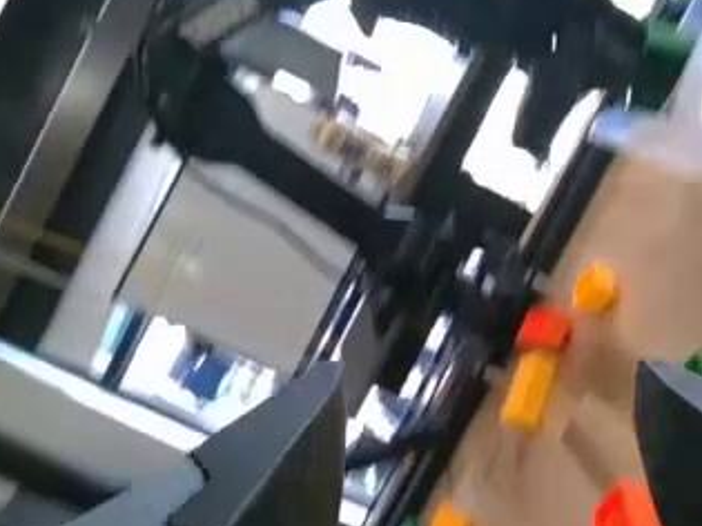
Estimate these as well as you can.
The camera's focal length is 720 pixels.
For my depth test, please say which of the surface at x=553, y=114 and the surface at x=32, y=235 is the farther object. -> The surface at x=32, y=235
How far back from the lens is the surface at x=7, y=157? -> 3.38 m
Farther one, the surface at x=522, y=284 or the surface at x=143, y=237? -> The surface at x=143, y=237
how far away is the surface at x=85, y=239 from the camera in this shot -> 3.46 m
